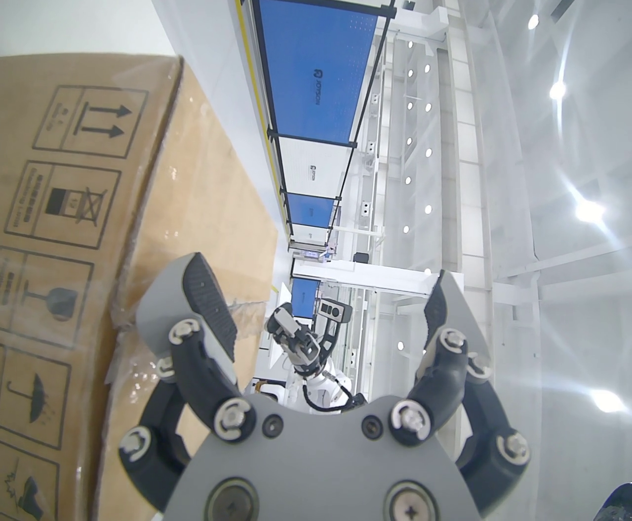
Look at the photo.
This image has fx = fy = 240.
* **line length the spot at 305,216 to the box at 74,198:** 525.6 cm
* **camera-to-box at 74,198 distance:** 8.7 cm
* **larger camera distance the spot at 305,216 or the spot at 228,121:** the spot at 305,216
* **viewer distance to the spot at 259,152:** 276.5 cm
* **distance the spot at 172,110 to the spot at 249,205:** 12.9 cm
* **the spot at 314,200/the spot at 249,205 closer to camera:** the spot at 249,205
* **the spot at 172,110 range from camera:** 10.0 cm
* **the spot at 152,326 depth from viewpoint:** 8.1 cm
